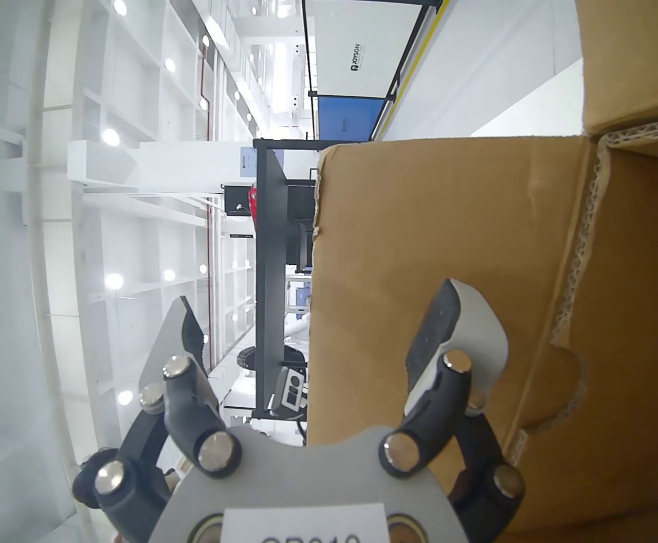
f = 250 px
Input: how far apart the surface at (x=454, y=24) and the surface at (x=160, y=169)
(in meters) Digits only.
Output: 4.19
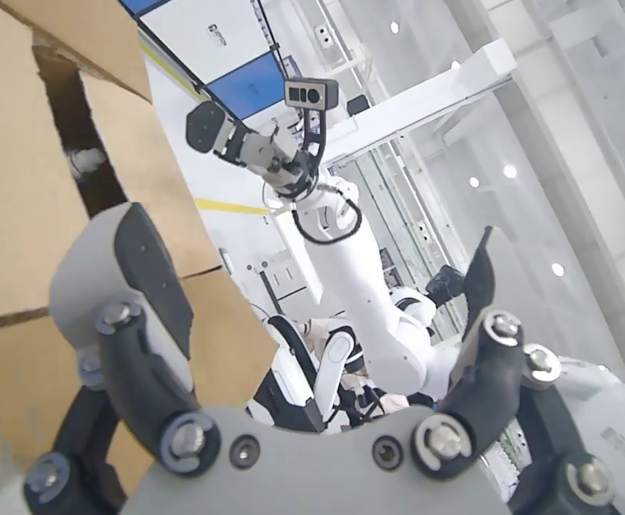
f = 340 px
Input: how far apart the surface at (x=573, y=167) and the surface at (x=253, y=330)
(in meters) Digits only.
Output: 6.72
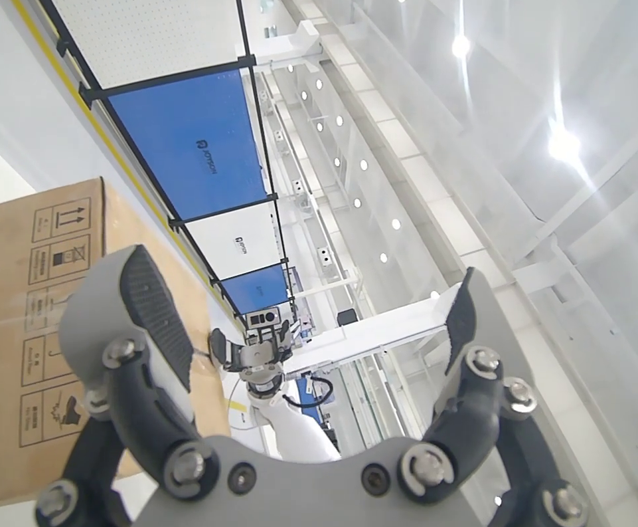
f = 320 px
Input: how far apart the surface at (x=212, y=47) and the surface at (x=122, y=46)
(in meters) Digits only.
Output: 0.55
